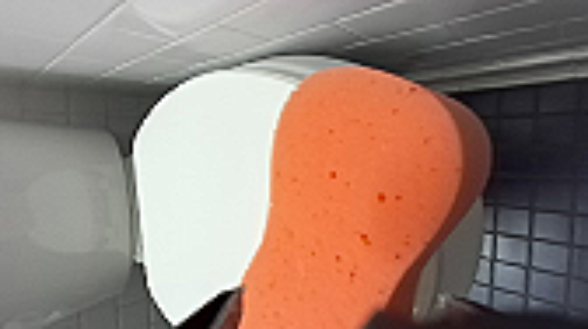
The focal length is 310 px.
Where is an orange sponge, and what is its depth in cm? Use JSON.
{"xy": [379, 166], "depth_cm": 14.9}
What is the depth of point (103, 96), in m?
0.705
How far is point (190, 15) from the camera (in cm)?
27.8
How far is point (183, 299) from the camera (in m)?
0.425
